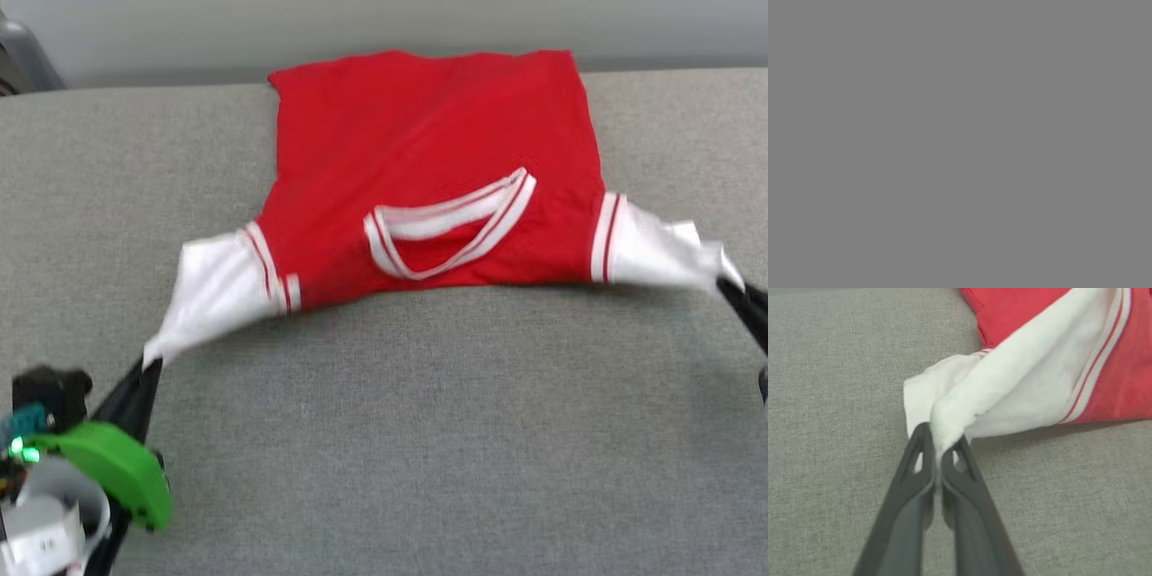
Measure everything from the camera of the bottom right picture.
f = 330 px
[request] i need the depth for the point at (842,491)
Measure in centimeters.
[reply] It's 17cm away.
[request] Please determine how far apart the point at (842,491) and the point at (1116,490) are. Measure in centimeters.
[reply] That's roughly 15cm.
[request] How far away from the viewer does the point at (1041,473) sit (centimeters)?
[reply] Its depth is about 19cm.
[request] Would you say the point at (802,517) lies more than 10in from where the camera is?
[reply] no
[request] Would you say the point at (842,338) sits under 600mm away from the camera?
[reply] yes
